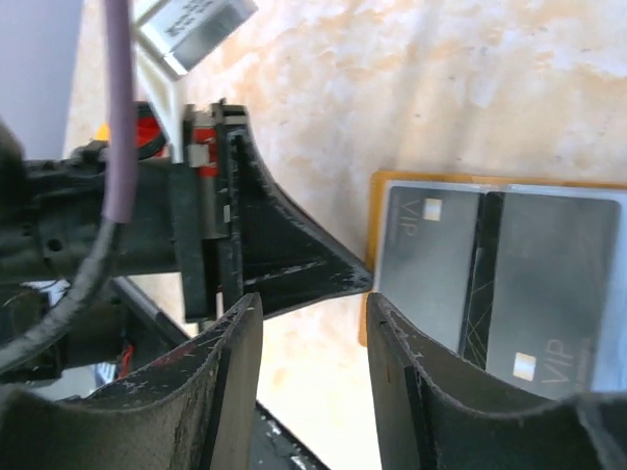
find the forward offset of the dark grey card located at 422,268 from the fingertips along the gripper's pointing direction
Estimated 6 centimeters.
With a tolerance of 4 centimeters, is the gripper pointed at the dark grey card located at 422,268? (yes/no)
no
